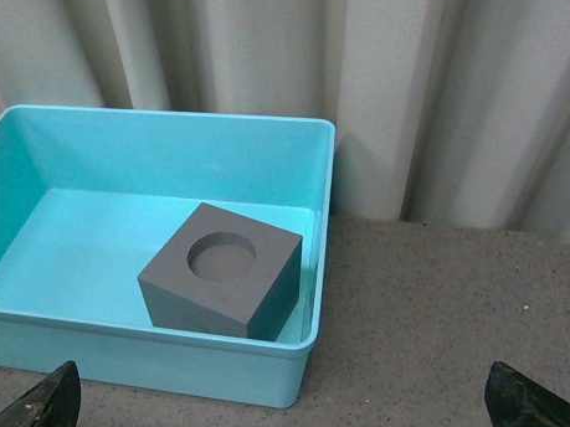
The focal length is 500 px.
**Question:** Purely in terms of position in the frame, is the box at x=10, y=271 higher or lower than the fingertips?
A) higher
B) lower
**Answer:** A) higher

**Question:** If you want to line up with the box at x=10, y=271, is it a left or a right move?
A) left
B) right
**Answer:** A) left

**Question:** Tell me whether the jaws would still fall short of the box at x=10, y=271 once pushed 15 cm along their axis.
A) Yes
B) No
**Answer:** A) Yes

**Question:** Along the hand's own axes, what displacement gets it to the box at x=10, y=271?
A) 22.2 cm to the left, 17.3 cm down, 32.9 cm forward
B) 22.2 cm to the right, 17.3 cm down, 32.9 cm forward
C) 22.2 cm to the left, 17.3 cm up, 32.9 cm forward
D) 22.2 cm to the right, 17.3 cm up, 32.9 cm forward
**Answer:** A) 22.2 cm to the left, 17.3 cm down, 32.9 cm forward

